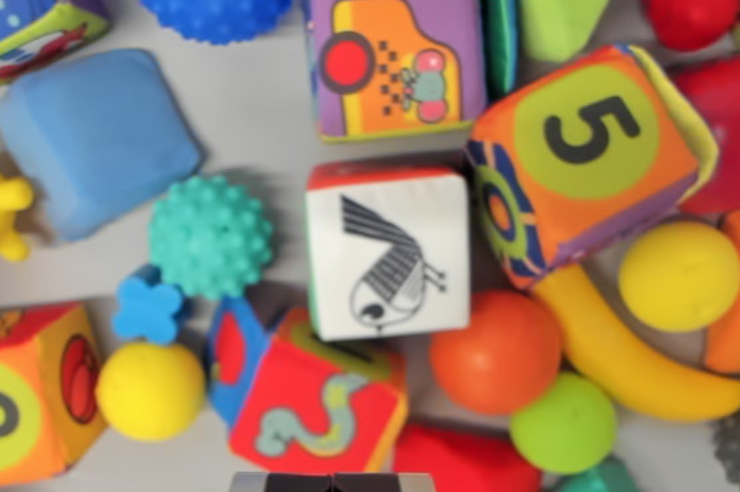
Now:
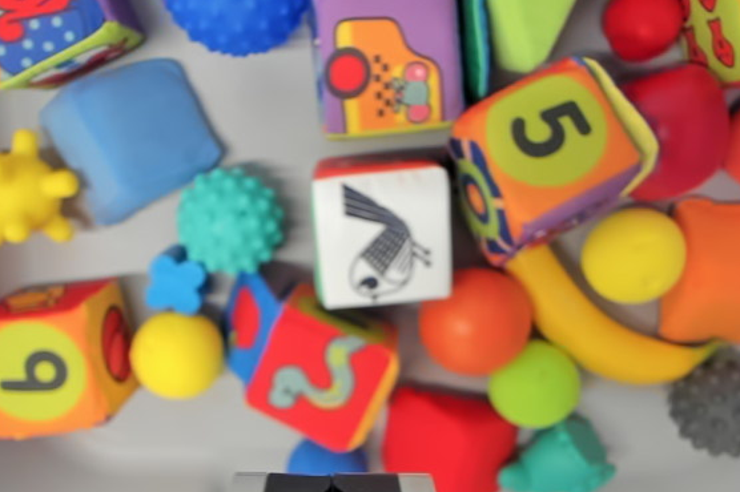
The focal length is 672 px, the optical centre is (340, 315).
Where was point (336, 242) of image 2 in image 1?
[333, 264]
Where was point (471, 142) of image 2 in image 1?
[495, 146]
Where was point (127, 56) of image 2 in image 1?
[90, 46]
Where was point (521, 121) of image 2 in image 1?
[556, 120]
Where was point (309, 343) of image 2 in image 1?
[302, 381]
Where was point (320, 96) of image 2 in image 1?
[314, 90]
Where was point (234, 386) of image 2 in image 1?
[217, 427]
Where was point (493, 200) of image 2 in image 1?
[521, 214]
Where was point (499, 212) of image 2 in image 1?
[529, 228]
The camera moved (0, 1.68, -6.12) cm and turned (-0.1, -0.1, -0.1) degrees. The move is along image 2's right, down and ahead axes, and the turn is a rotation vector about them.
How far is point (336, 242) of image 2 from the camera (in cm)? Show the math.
Same point in image 1: (333, 264)
Lens distortion: small
Without the rotation = (333, 264) rotated by (0.1, 0.1, 0.1) degrees = (334, 263)
Shift in y = 263 - 242 = 21 px
Pixels from centre = 263 - 315 = -52 px
Depth = (focal length * move down - pixels from centre * move ahead) / shift = (672 * 1.68 - (-52) * (-6.12)) / 21 = (1128.96 - 318.24) / 21 = 810.72 / 21 = 38.6 cm
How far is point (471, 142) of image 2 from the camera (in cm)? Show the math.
Same point in image 1: (495, 146)
Lens distortion: small
Without the rotation = (495, 146) rotated by (0.1, 0.1, 0.1) degrees = (497, 145)
Shift in x = 497 - 471 = 26 px
Pixels from centre = 497 - 340 = 157 px
Depth = (focal length * move right - pixels from centre * move ahead) / shift = (672 * 0 - 157 * (-6.12)) / 26 = (0 - (-960.84)) / 26 = 960.84 / 26 = 37.0 cm
